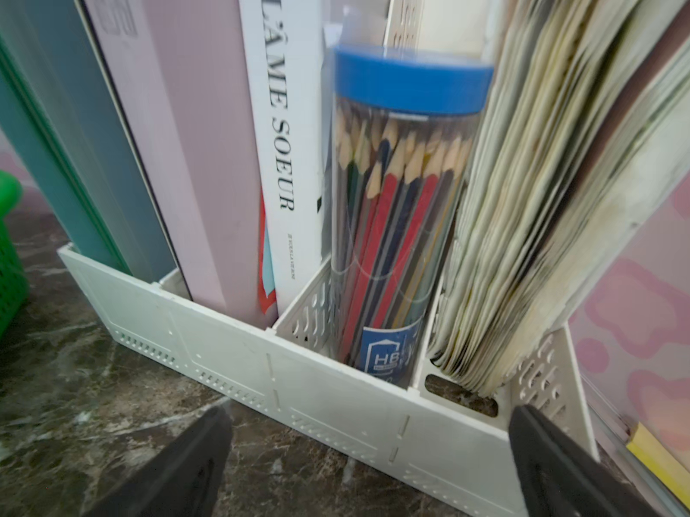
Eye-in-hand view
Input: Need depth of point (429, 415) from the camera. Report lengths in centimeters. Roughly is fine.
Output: 14 cm
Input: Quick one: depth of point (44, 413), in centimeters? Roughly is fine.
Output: 22 cm
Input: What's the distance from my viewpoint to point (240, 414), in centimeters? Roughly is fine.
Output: 22 cm
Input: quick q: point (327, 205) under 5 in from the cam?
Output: No
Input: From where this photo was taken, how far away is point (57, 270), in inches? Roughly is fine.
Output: 13 in
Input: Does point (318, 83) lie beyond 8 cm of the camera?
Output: Yes
